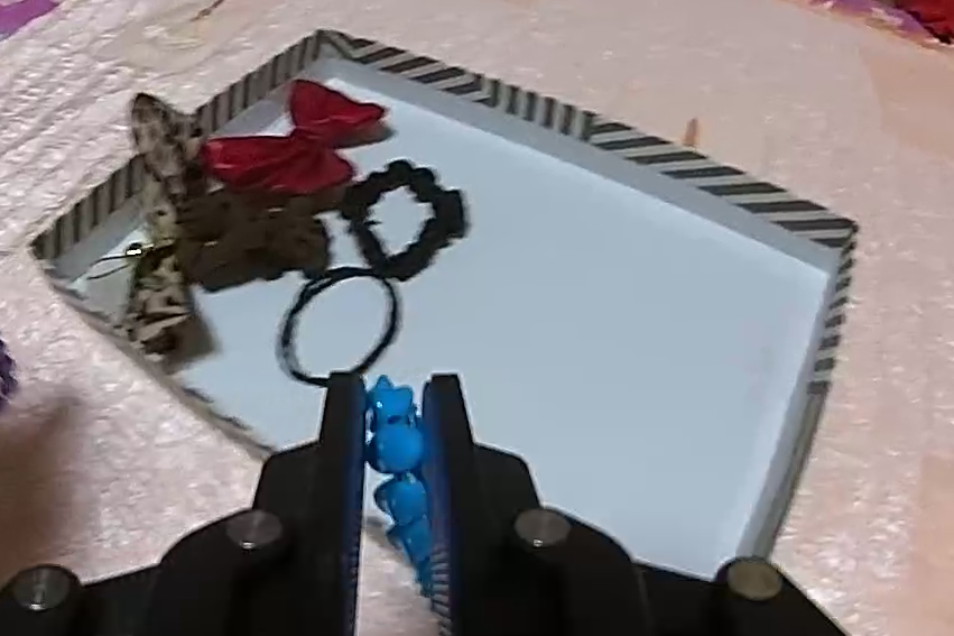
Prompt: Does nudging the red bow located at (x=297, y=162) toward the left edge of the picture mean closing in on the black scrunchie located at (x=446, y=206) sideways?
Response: no

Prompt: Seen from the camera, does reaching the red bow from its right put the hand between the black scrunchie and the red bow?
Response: yes

